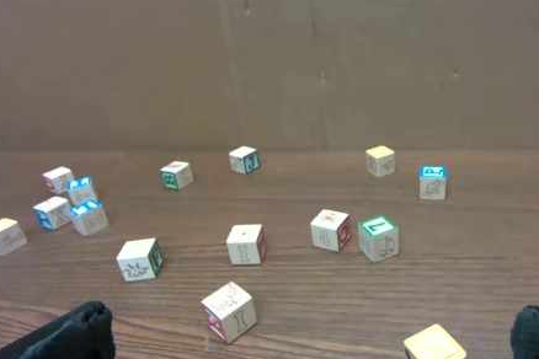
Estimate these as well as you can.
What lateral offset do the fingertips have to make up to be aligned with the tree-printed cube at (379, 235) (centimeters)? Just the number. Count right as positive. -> 5.3
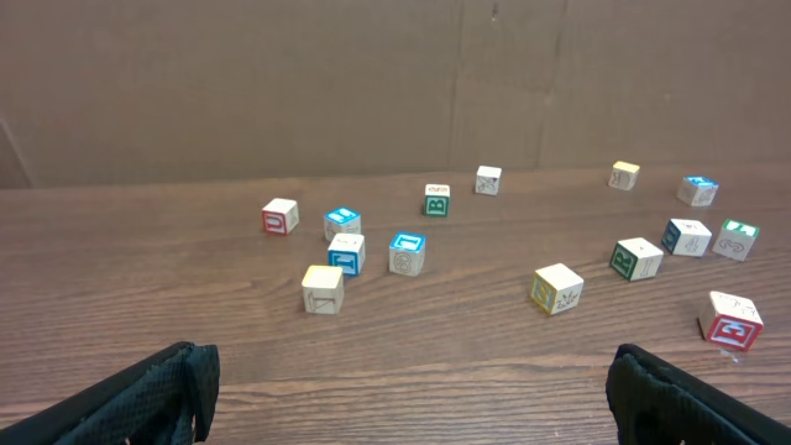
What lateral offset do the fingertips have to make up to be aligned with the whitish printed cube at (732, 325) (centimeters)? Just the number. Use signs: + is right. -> 26.6
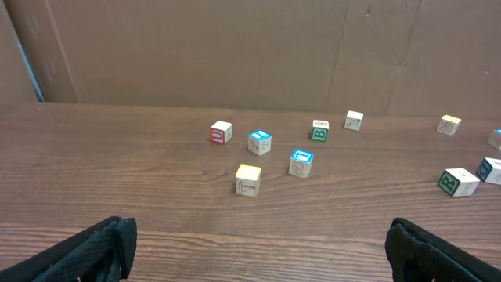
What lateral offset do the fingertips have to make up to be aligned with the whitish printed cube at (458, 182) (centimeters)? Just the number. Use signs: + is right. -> 29.5
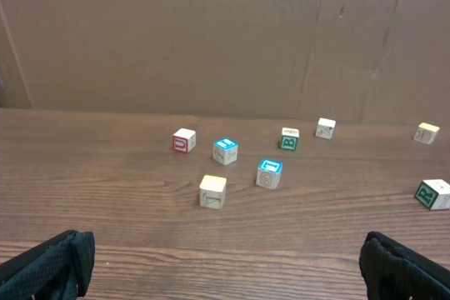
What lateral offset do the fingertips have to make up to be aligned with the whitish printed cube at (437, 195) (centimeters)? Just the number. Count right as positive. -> 29.4
